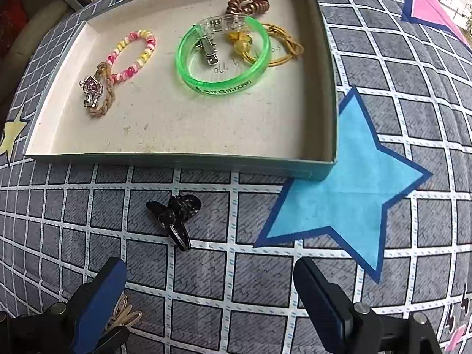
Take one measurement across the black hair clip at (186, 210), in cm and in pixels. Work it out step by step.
Actual span ≈ 3.0 cm
Endpoints: (164, 228), (200, 200)
Span in the image = sqrt((200 - 164)^2 + (228 - 200)^2) = 46 px
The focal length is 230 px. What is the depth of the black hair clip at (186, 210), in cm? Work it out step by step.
Depth = focal length * actual span / span in the image = 230 * 3.0 / 46 = 15.0 cm
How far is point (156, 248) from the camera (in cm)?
16.4
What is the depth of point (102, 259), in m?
0.179
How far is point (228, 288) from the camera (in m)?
0.144
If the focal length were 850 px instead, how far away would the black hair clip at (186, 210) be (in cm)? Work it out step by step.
Depth = focal length * actual span / span in the image = 850 * 3.0 / 46 = 55.4 cm
